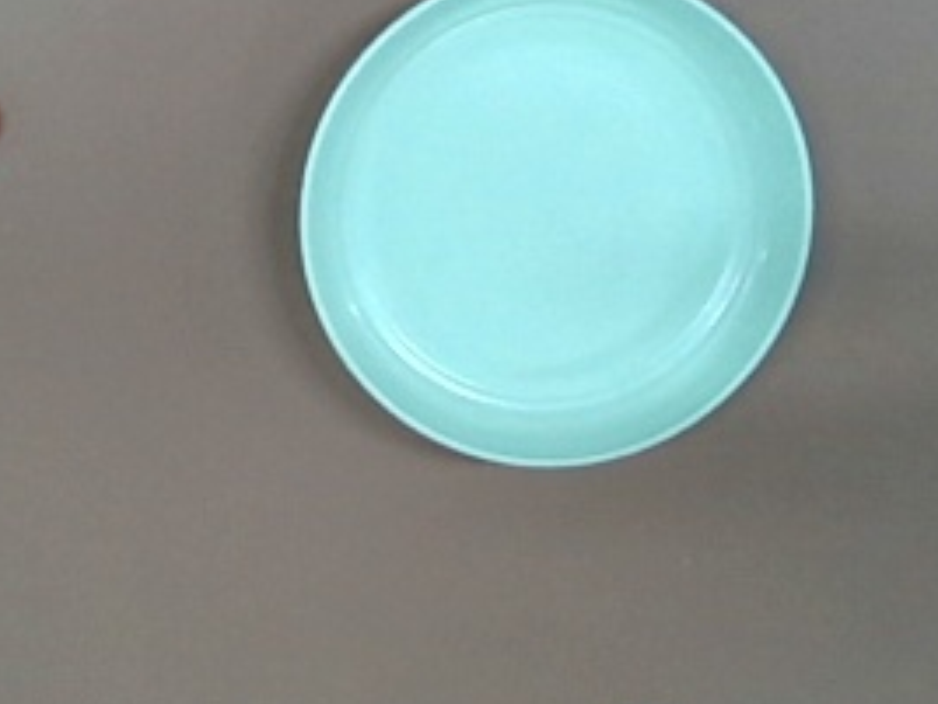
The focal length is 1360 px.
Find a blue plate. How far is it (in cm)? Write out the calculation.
Location: (558, 173)
Edges: (302, 213), (810, 213)
Size in pixels = 810 - 302 = 508 px
Physical size ≈ 19.6 cm
Depth = focal length * physical size / size in pixels = 1360 * 19.6 / 508 = 52.5 cm
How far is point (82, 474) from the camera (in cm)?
56.7
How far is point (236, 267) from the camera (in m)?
0.551
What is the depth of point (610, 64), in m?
0.528
